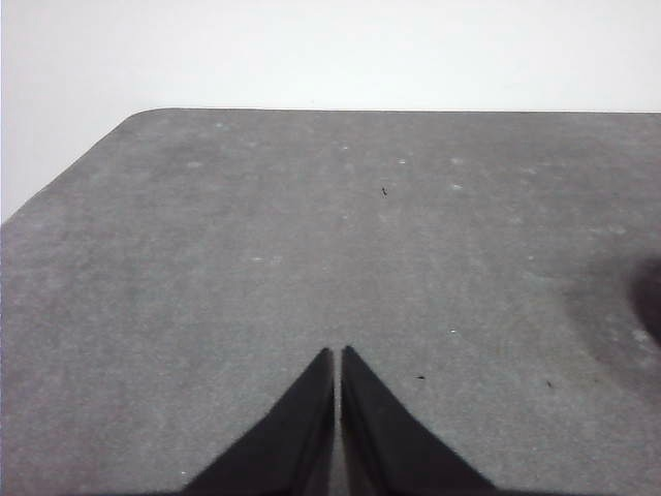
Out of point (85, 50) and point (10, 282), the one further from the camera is point (85, 50).
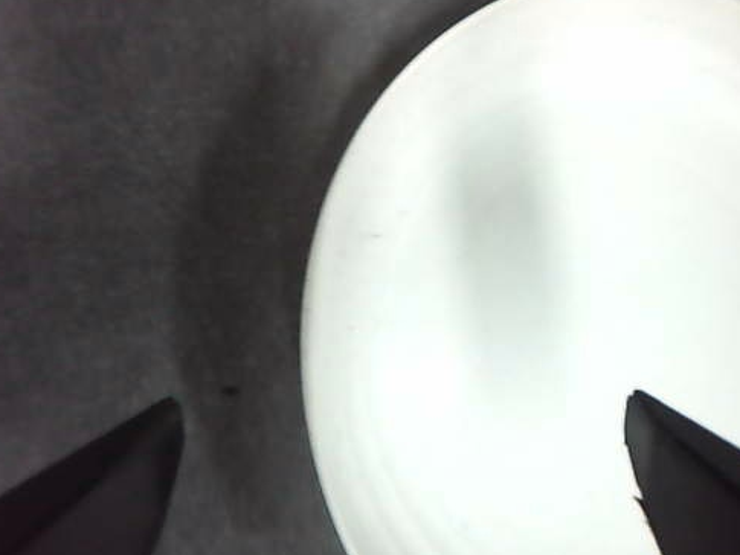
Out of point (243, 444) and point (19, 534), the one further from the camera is point (243, 444).
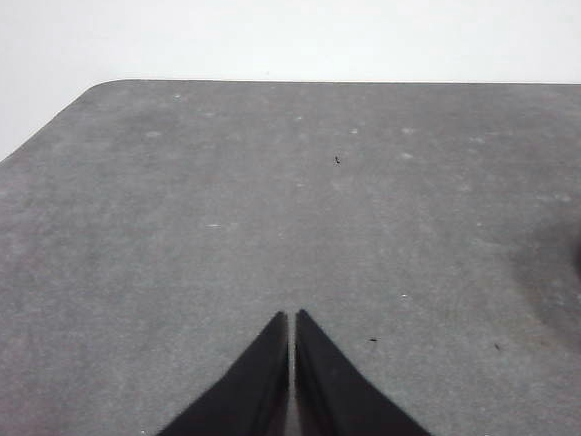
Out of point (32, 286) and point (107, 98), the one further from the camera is point (107, 98).
